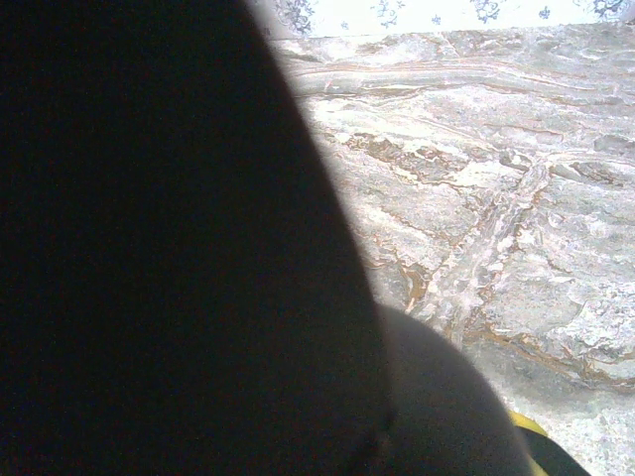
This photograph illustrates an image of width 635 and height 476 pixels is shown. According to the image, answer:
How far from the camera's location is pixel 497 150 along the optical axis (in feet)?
1.156

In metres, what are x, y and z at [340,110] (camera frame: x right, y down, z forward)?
(0.025, -0.143, 0.431)

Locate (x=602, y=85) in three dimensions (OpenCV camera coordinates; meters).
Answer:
(0.273, -0.147, 0.368)

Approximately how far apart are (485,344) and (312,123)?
28.8cm

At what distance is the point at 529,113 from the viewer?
369 millimetres

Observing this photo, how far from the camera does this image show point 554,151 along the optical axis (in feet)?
1.108

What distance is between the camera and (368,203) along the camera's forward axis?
0.350 metres

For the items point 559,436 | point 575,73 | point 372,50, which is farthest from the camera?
point 372,50

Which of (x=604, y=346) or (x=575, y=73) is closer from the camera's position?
(x=604, y=346)

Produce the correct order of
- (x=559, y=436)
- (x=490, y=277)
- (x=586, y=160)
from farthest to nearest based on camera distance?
(x=586, y=160), (x=490, y=277), (x=559, y=436)

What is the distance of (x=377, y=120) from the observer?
16.10 inches

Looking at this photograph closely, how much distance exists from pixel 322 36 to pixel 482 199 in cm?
34.1

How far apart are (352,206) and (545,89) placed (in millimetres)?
230

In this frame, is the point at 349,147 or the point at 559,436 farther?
the point at 349,147

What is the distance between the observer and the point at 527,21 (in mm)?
438

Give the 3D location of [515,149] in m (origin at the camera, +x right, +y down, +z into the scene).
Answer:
(0.178, -0.081, 0.349)

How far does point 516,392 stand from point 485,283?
0.077m

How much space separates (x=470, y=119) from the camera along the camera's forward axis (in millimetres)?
382

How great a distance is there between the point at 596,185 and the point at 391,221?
0.546ft

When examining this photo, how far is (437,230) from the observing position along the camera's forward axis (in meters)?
0.319

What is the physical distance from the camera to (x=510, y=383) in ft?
0.802

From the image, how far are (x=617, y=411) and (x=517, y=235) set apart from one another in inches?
5.12

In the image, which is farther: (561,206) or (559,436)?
(561,206)
